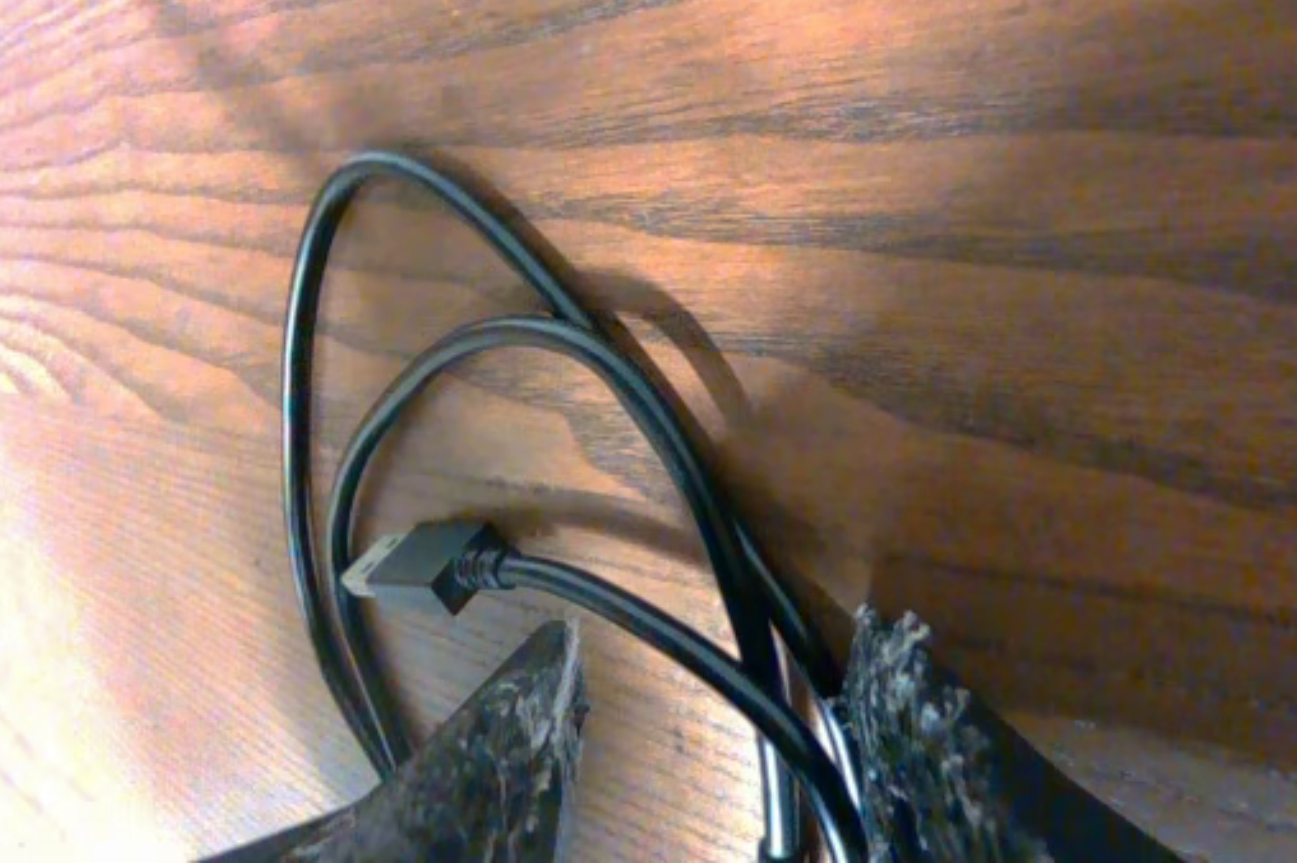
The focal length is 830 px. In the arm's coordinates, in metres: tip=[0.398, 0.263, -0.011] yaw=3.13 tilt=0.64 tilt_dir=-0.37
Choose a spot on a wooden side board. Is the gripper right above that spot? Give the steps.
Wooden side board: pixel (1042, 223)
Where the gripper would land: (735, 690)
Gap right in the picture ≈ 0.028 m
Gap up in the picture ≈ 0.053 m
Picture right, in the arm's axes = (cos(yaw), sin(yaw)) = (cos(3.13), sin(3.13)) = (-1.000, 0.012)
Picture up, in the arm's axes = (-sin(yaw), cos(yaw)) = (-0.012, -1.000)
Move = gap right × picture right + gap up × picture up = 0.028 × (-1.000, 0.012) + 0.053 × (-0.012, -1.000) = (-0.029, -0.053) m
New position = tip + move = (0.398, 0.263) + (-0.029, -0.053) = (0.369, 0.210) m
Length of the move = √((-0.029)² + (-0.053)²) = 0.060 m
Lined up (within 0.02 m)? 0.060 ≥ 0.02, so no
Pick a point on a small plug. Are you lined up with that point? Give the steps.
Small plug: pixel (425, 568)
Where the gripper would land: (735, 690)
Gap right in the picture ≈ -0.059 m
Gap up in the picture ≈ 0.000 m
Picture right, in the arm's axes = (cos(yaw), sin(yaw)) = (cos(3.13), sin(3.13)) = (-1.000, 0.012)
Picture up, in the arm's axes = (-sin(yaw), cos(yaw)) = (-0.012, -1.000)
Move = gap right × picture right + gap up × picture up = -0.059 × (-1.000, 0.012) + 0.000 × (-0.012, -1.000) = (0.059, -0.001) m
New position = tip + move = (0.398, 0.263) + (0.059, -0.001) = (0.457, 0.262) m
Length of the move = √(0.059² + (-0.001)²) = 0.059 m
Lined up (within 0.02 m)? 0.059 ≥ 0.02, so no
